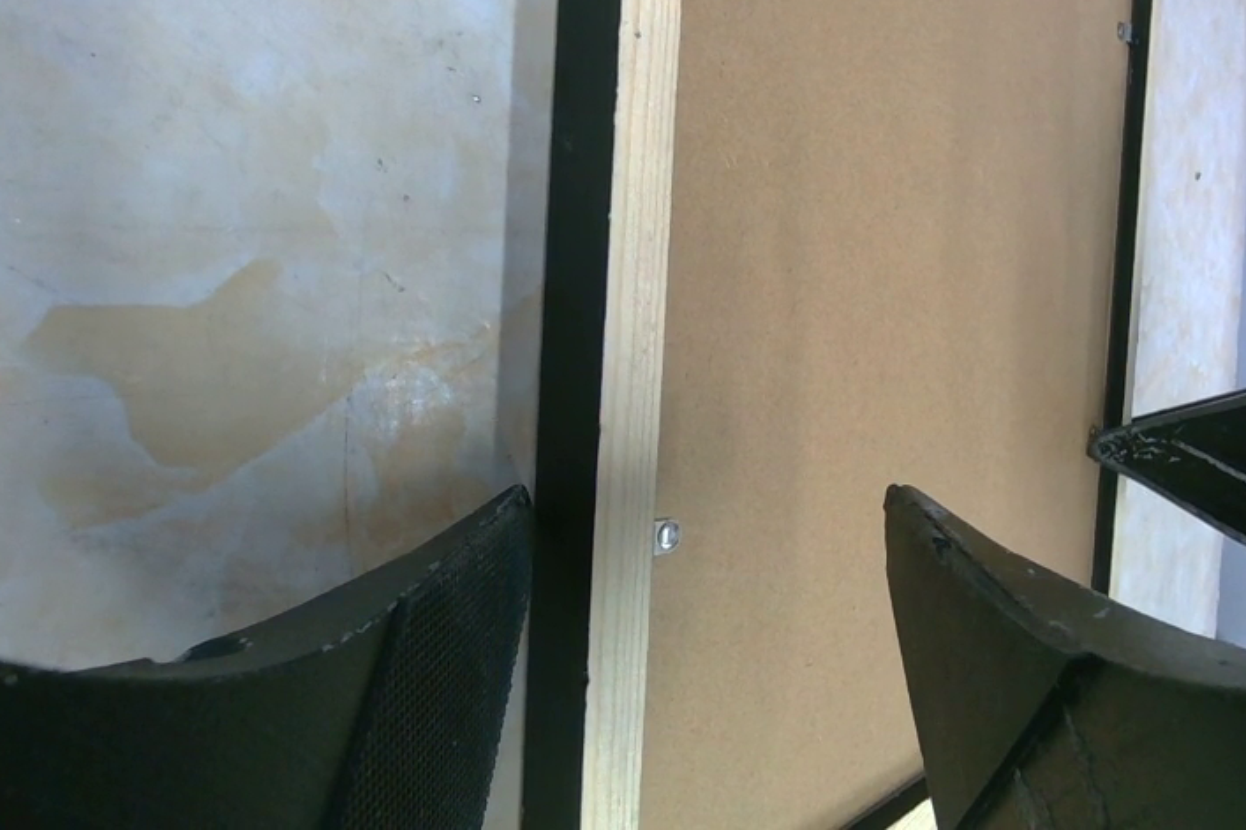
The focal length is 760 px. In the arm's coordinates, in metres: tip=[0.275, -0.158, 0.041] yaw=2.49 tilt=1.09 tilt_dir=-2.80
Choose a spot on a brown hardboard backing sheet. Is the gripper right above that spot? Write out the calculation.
Brown hardboard backing sheet: pixel (901, 111)
Spot straight below the gripper: (656, 497)
Gap right in the image ≈ 0.102 m
Gap up in the image ≈ 0.107 m
Image right, in the arm's axes = (cos(yaw), sin(yaw)) = (cos(2.49), sin(2.49)) = (-0.795, 0.606)
Image up, in the arm's axes = (-sin(yaw), cos(yaw)) = (-0.606, -0.795)
Move = gap right × image right + gap up × image up = 0.102 × (-0.795, 0.606) + 0.107 × (-0.606, -0.795) = (-0.146, -0.023) m
Goal = tip + move = (0.275, -0.158) + (-0.146, -0.023) = (0.129, -0.181) m
Length of the move = √((-0.146)² + (-0.023)²) = 0.148 m
Lined up (within 0.02 m)? 0.148 ≥ 0.02, so no
